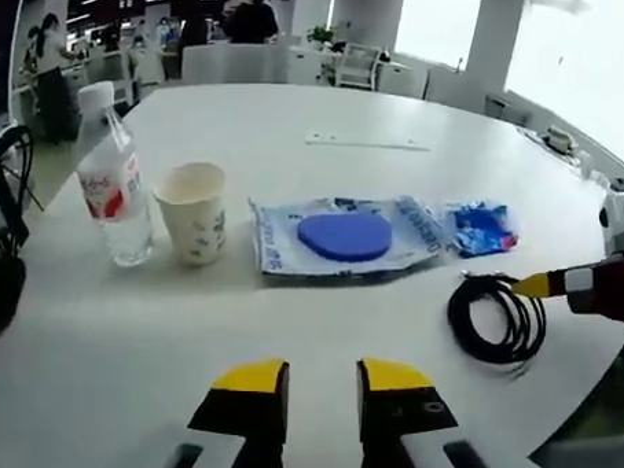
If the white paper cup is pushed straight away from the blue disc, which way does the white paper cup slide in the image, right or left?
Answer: left
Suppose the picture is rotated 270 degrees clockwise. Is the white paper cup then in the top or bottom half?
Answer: bottom
